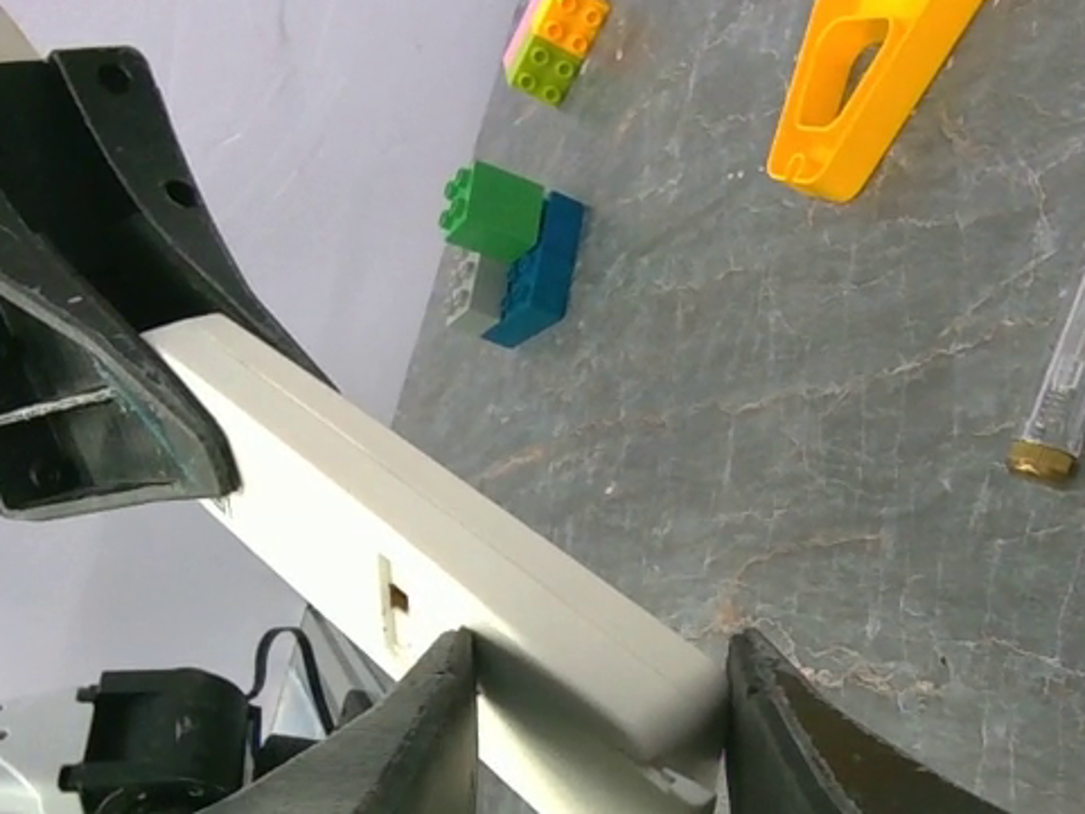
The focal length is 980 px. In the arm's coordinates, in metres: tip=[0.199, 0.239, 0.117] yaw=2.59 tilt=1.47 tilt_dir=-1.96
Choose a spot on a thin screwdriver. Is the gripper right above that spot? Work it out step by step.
Thin screwdriver: pixel (1043, 454)
Spot straight below the gripper: (607, 647)
Gap right in the picture ≈ 0.020 m
Gap up in the picture ≈ 0.059 m
Picture right, in the arm's axes = (cos(yaw), sin(yaw)) = (cos(2.59), sin(2.59)) = (-0.852, 0.524)
Picture up, in the arm's axes = (-sin(yaw), cos(yaw)) = (-0.524, -0.852)
Move = gap right * picture right + gap up * picture up = 0.020 * (-0.852, 0.524) + 0.059 * (-0.524, -0.852) = (-0.048, -0.040) m
Target = tip + move = (0.199, 0.239) + (-0.048, -0.040) = (0.151, 0.199) m
Distance to move = sqrt((-0.048)^2 + (-0.040)^2) = 0.062 m
Lined up (within 0.02 m)? 0.062 >= 0.02, so no
